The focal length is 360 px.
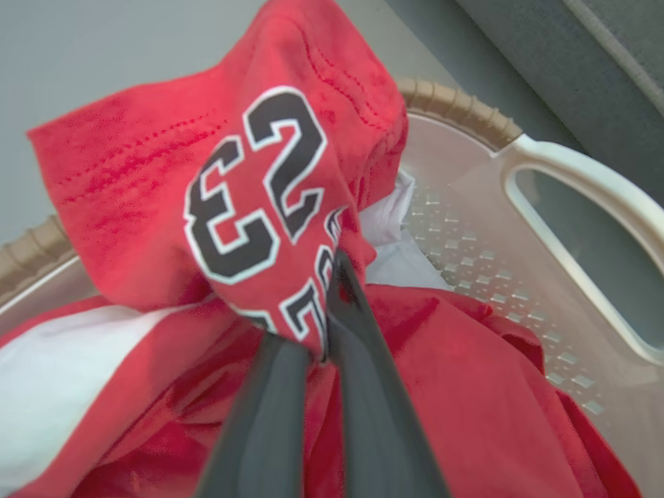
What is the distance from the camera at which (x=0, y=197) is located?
234 millimetres

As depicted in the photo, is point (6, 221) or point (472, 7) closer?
point (6, 221)

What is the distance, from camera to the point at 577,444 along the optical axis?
135 mm

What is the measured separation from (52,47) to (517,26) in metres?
0.358

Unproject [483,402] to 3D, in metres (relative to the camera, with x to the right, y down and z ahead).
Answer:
(0.053, 0.053, 0.121)

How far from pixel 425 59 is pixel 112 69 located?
0.926ft

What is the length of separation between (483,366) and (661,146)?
0.216 m

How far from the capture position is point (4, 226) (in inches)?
9.05

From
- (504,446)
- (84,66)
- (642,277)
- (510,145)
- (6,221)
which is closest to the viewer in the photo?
(504,446)

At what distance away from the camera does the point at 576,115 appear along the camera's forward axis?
268 millimetres

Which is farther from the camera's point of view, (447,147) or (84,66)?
(84,66)

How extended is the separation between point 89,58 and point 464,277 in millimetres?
327

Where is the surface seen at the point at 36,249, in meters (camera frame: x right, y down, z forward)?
(-0.096, 0.000, 0.107)

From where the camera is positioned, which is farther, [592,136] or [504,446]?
[592,136]

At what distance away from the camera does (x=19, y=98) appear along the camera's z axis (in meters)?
0.253

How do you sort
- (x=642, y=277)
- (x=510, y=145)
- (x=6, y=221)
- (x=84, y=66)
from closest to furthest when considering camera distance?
(x=510, y=145) → (x=6, y=221) → (x=84, y=66) → (x=642, y=277)

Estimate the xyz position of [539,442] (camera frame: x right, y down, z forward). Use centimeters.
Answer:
(7.0, 6.5, 11.7)

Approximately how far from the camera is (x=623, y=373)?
0.151m

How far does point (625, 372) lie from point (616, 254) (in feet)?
0.725

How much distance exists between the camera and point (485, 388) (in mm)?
125

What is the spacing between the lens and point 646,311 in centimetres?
32.4

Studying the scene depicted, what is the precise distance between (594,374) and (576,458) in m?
0.044

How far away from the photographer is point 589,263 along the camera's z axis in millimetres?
331
